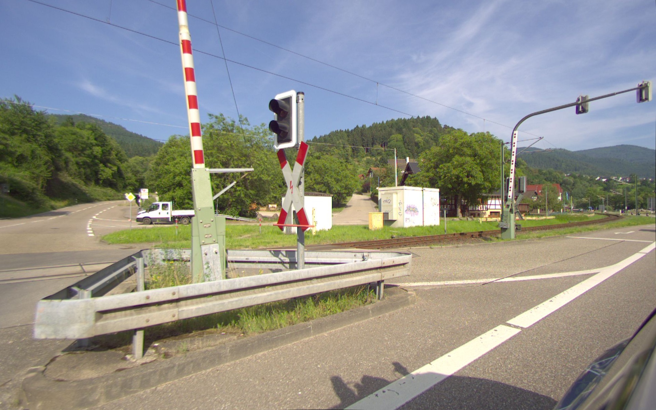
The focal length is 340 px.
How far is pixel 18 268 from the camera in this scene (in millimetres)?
8034

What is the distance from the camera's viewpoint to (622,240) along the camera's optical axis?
15.4m

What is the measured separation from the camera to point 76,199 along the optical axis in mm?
75158

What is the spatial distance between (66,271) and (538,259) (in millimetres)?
11910

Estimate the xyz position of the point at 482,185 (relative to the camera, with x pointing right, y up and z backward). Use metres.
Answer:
(21.70, 2.01, -46.24)

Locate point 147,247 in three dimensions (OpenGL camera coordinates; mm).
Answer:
(-3089, -789, -5961)

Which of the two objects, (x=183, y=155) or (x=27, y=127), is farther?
(x=27, y=127)

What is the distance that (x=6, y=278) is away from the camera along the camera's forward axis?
6.82 metres

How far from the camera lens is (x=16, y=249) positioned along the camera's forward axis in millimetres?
12554

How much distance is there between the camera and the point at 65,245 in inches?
576

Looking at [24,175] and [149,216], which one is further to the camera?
[24,175]

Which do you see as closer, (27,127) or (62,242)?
(62,242)

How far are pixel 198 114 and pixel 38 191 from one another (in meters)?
65.6

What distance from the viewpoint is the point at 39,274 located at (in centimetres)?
721

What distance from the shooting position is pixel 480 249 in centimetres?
1172

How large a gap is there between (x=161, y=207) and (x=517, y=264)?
3202 cm

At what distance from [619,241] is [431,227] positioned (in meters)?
11.8

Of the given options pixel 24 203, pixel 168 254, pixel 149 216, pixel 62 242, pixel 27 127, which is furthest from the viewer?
pixel 27 127

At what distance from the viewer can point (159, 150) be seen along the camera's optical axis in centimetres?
5955

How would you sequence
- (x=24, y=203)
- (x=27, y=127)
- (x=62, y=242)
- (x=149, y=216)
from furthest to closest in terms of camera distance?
(x=27, y=127) → (x=24, y=203) → (x=149, y=216) → (x=62, y=242)

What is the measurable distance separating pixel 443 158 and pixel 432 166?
2181 mm

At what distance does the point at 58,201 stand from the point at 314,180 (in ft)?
155

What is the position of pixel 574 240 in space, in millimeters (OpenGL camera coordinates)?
(11131, -1691, -15032)
